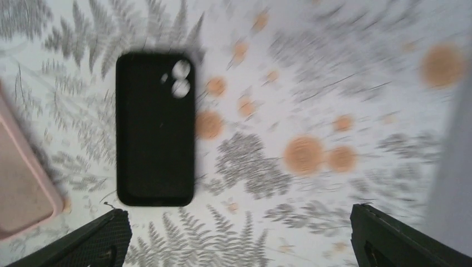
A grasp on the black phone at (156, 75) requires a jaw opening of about eight centimetres.
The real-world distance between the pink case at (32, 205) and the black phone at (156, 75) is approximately eighteen centimetres.
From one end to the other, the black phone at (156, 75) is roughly fifteen centimetres.
